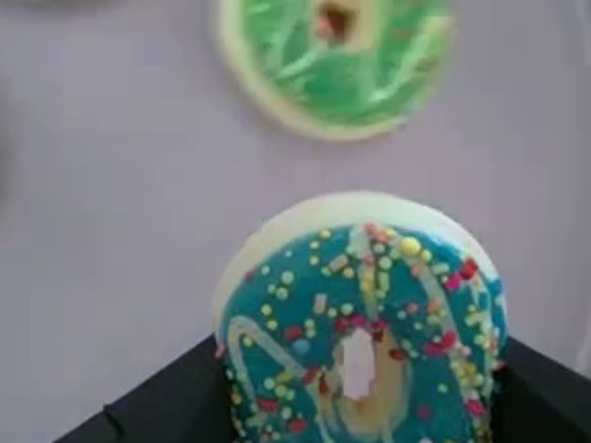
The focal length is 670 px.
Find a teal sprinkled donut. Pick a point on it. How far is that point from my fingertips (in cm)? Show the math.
Where the fingertips would meet: pixel (361, 363), depth ≈ 11.0 cm
Teal sprinkled donut: pixel (361, 299), depth ≈ 8.8 cm
Ahead = object depth − fingertip depth = 8.8 − 11.0 = -2.2 cm
Right of the fingertips ≈ -0.2 cm
Down from the fingertips ≈ -1.2 cm
Straight-line distance = √(ahead² + right² + down²) = √((-2.2)² + (-0.2)² + (-1.2)²) = 2.5 cm
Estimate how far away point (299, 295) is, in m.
0.09
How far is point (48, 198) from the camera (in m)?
0.13
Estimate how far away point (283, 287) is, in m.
0.09
